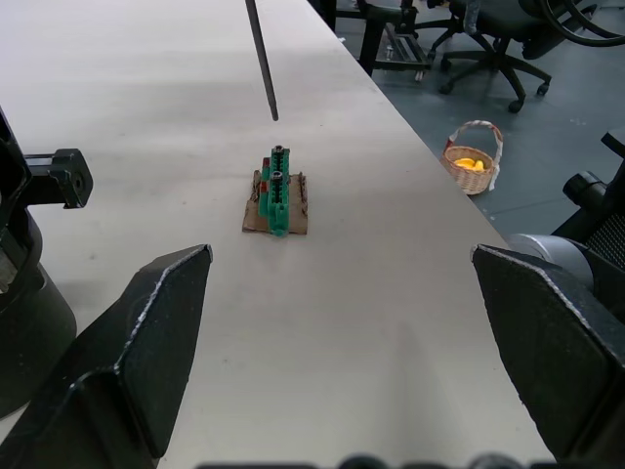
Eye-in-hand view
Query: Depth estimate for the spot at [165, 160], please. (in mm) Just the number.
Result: 196
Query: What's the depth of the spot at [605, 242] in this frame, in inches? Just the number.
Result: 18.8
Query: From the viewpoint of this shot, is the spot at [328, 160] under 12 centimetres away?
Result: no
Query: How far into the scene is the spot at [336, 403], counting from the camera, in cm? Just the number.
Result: 11.1
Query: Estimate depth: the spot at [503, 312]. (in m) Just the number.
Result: 0.085
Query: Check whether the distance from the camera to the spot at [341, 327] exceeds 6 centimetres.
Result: yes
